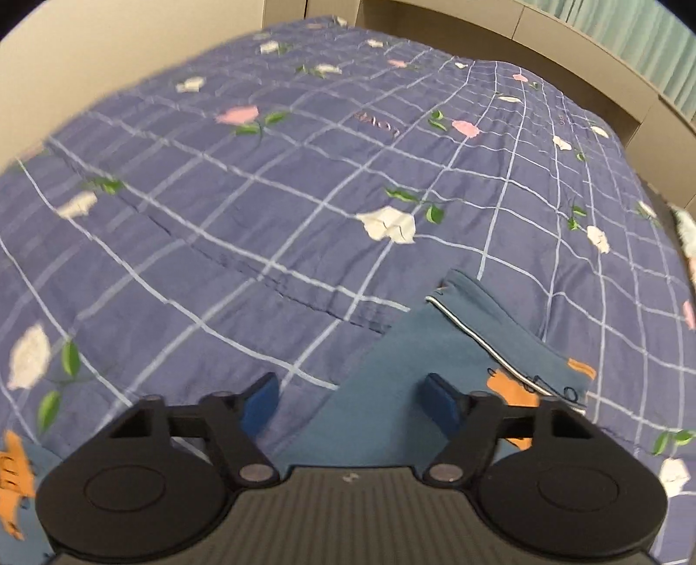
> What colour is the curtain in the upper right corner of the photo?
The curtain is pale green.
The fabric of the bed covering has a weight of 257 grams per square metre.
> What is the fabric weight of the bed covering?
257 grams per square metre.
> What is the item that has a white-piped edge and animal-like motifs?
A piece of folded fabric, possibly a garment.
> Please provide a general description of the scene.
A black gripper with two jaws is seen at the bottom of the view, above a bed covered with a purple fabric patterned with white grid lines and flowers. A folded blue cloth item with orange motifs lies on the bed, and part of another blue item with an orange motif appears at the lower left. A beige surround and a pale green curtain are visible in the background.
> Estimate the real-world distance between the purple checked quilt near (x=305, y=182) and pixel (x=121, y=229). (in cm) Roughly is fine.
16 cm
